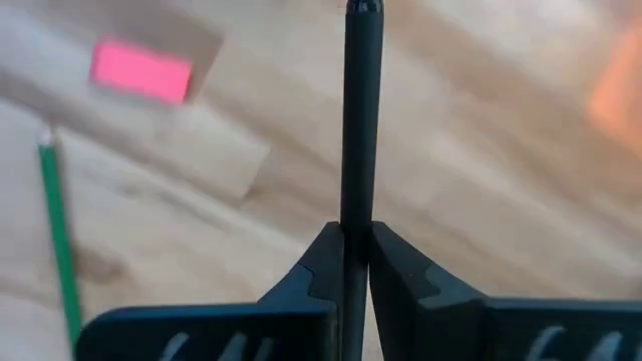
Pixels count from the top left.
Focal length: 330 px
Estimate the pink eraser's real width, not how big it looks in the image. 0.024 m
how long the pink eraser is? 0.048 m
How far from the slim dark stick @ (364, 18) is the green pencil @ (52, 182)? 0.187 m
